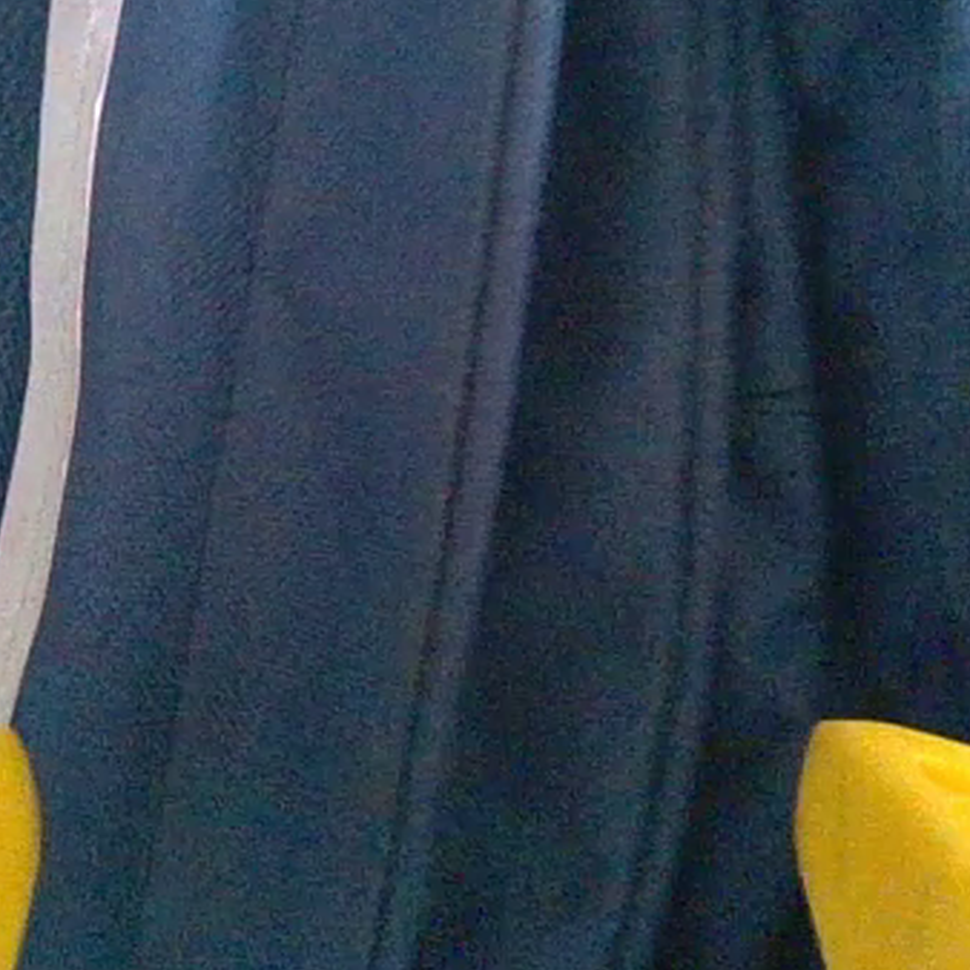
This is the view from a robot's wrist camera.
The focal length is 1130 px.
the backpack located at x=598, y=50 alignment move from the tool axis:
Right by 0.021 m; up by 0.046 m.
the backpack distance along gripper axis:
0.067 m.
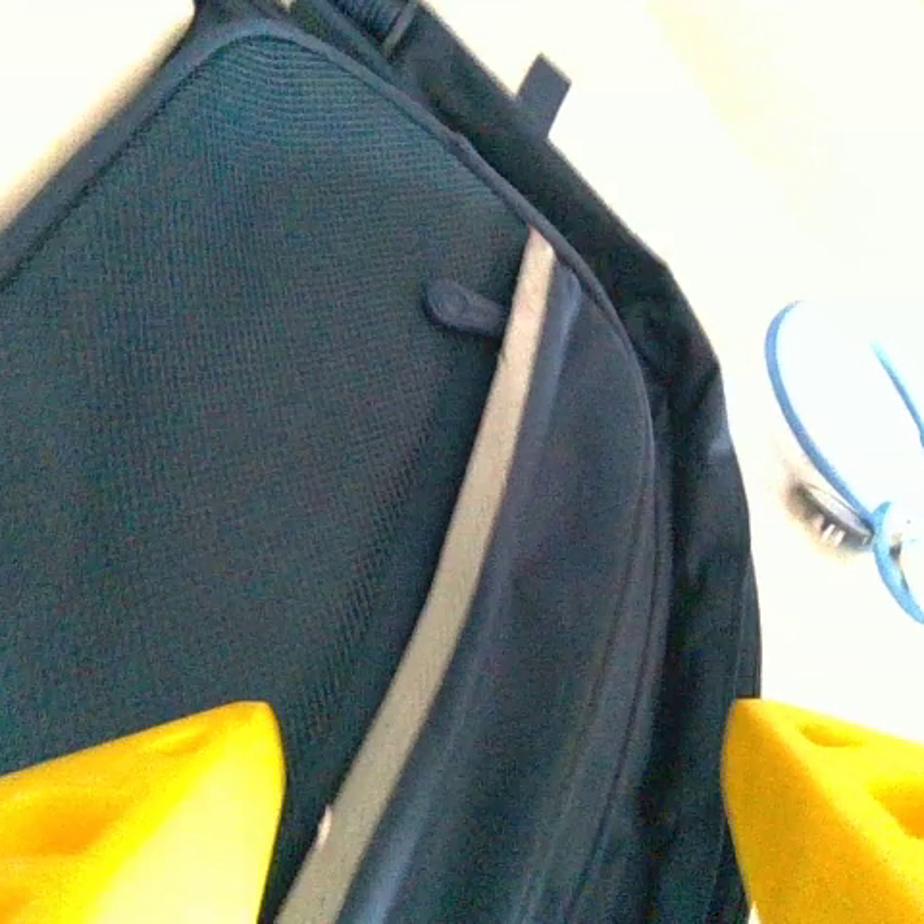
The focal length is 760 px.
the strap located at x=324, y=880 alignment move from the tool axis:
Left by 0.033 m; down by 0.061 m.
the strap located at x=324, y=880 distance along gripper axis:
0.022 m.
